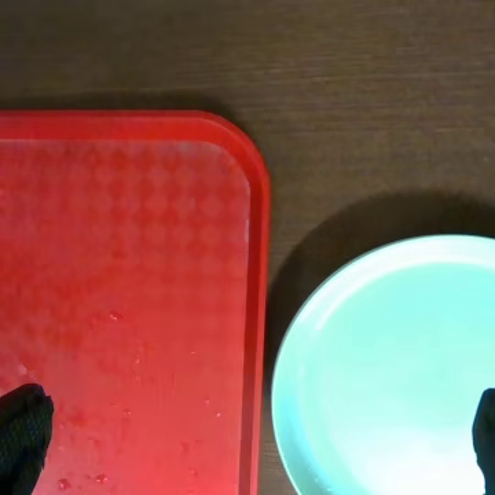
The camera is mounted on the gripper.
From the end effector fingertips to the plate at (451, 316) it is 18.7 cm.
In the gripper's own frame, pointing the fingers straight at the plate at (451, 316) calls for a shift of 10.6 cm to the right and 6.8 cm down.
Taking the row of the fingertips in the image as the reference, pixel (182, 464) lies below it.
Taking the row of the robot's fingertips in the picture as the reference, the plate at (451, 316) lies above it.
